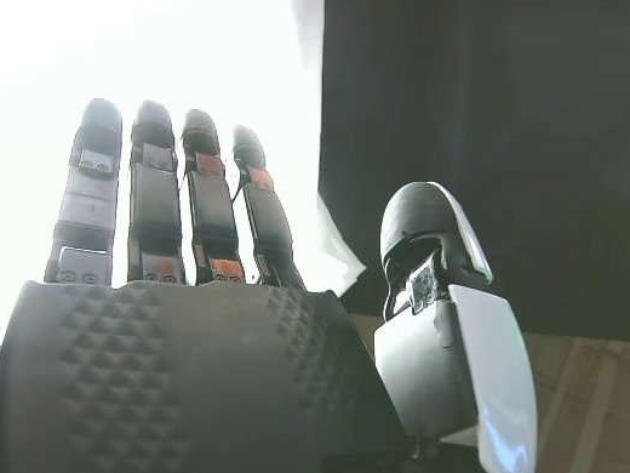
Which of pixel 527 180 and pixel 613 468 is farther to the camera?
pixel 613 468

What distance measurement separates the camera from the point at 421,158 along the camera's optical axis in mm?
767

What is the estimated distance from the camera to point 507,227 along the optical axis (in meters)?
0.817

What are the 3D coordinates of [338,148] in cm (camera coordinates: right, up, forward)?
(4.2, 15.9, 72.0)

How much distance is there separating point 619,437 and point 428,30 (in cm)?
188.7

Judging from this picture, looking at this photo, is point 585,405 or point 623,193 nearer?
point 623,193

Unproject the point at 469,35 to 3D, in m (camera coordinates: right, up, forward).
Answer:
(0.267, 0.347, 0.691)

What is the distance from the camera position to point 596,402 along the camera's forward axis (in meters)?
1.734

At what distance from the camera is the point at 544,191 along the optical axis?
30.56 inches

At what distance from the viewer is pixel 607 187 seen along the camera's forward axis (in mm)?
747

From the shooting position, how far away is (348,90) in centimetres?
68.2

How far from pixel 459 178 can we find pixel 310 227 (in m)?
0.316

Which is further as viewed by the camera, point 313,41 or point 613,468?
point 613,468

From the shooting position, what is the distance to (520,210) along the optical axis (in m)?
0.799

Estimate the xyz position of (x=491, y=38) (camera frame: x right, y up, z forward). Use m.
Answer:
(0.305, 0.343, 0.692)

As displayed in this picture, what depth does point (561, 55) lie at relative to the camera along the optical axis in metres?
0.687

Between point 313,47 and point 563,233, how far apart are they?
61.4cm

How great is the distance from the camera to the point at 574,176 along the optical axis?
75.4 centimetres

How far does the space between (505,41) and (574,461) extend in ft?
5.794

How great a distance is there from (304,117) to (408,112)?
0.213 metres

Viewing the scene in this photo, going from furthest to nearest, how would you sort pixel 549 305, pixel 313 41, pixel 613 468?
pixel 613 468
pixel 549 305
pixel 313 41

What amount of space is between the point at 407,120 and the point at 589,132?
329mm

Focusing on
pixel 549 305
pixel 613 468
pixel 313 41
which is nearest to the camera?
pixel 313 41
